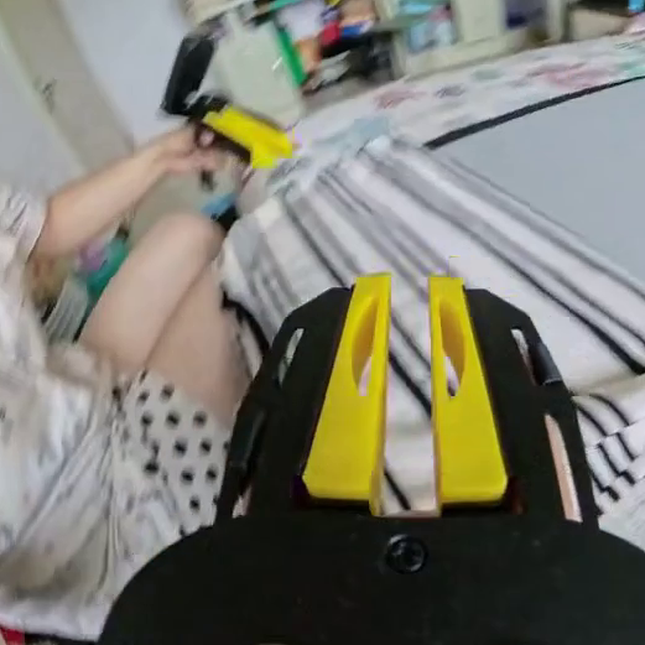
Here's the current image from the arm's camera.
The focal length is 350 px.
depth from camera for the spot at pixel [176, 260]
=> About 70.8 centimetres.
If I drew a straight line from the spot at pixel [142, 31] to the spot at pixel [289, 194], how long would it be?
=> About 356.8 centimetres.
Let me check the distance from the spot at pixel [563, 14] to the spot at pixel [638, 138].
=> About 273.1 centimetres.
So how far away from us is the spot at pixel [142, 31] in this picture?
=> About 252.3 centimetres.
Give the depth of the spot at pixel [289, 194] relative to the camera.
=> About 74.4 centimetres.
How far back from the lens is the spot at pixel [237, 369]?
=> About 51.3 centimetres.
